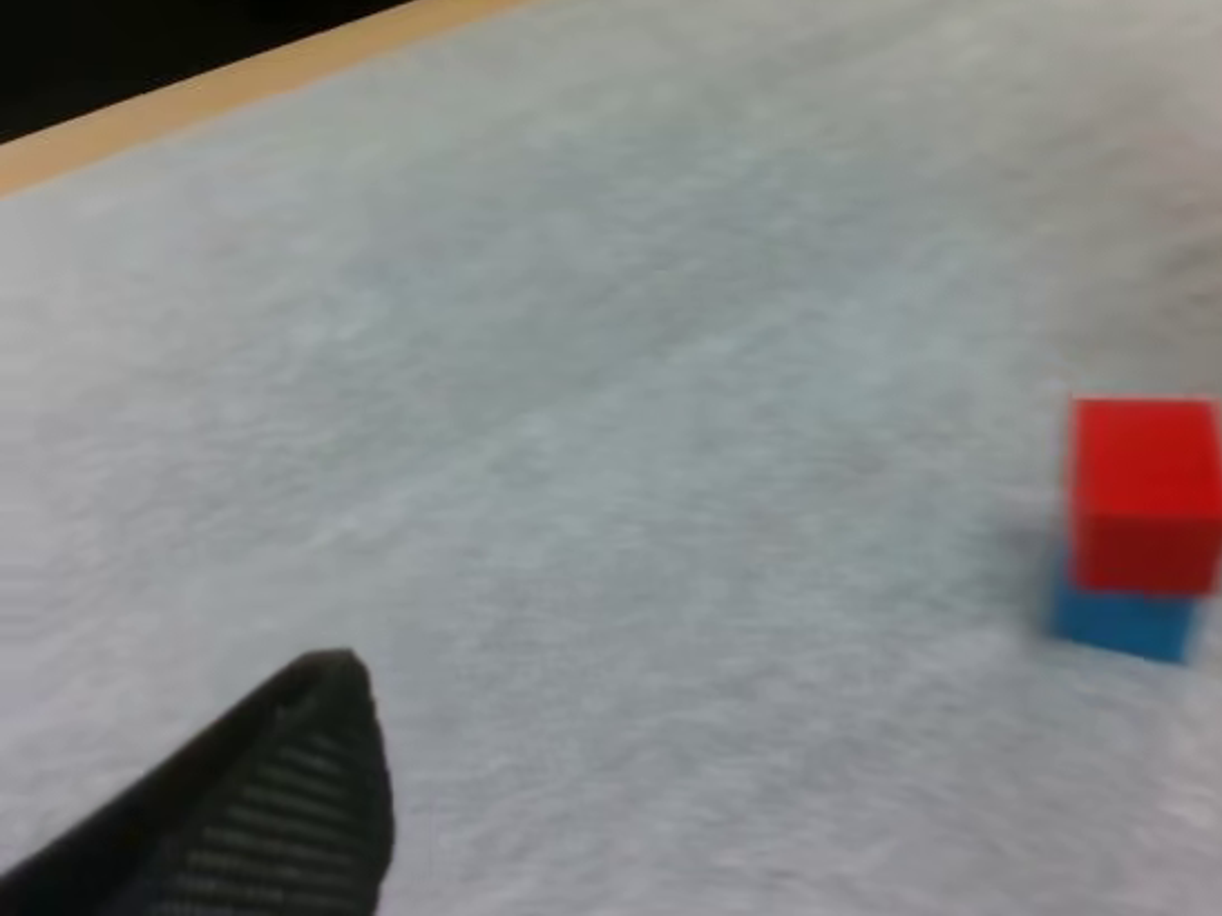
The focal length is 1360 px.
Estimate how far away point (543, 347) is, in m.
0.482
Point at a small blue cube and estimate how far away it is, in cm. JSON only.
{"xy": [1129, 624], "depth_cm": 37.5}
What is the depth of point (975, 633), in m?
0.395
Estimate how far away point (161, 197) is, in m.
0.560
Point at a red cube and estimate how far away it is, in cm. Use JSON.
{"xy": [1153, 492], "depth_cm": 34.5}
